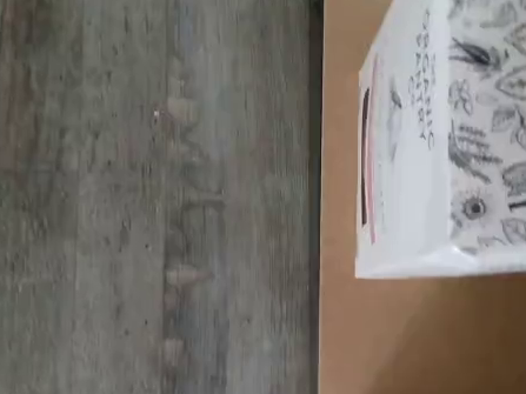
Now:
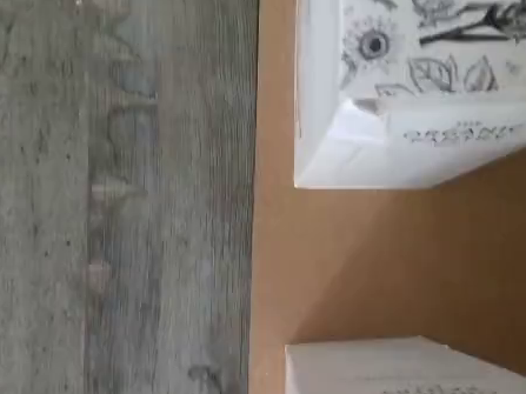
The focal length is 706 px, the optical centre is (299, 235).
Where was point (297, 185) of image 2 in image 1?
[357, 275]
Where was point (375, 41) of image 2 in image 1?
[476, 206]
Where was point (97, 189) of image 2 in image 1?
[171, 275]
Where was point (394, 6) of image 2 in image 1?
[489, 180]
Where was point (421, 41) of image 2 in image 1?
[510, 206]
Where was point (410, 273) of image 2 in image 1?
[455, 351]
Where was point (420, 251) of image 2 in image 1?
[463, 331]
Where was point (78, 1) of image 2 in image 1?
[156, 112]
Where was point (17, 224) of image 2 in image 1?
[101, 306]
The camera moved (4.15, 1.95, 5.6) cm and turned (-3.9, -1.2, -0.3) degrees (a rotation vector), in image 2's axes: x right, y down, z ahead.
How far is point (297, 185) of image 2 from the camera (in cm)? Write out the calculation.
Same point in image 1: (357, 275)
Lens distortion: small
Corrected for the turn = (357, 275) rotated by (3.9, 1.2, 0.3) degrees = (372, 227)
Disparity in x = 372 - 297 = 75 px
Pixels from centre = 372 - 299 = 73 px
Depth = (focal length × move right - pixels from centre × move ahead) / disparity = (706 × 4.15 - 73 × 5.6) / 75 = (2929.9 - 408.8) / 75 = 2521.1 / 75 = 33.6 cm
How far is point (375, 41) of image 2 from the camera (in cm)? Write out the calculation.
Same point in image 1: (476, 206)
Lens distortion: small
Corrected for the turn = (476, 206) rotated by (3.9, 1.2, 0.3) degrees = (493, 158)
Disparity in x = 493 - 375 = 118 px
Pixels from centre = 493 - 299 = 194 px
Depth = (focal length × move right - pixels from centre × move ahead) / disparity = (706 × 4.15 - 194 × 5.6) / 118 = (2929.9 - 1086.4) / 118 = 1843.5 / 118 = 15.6 cm
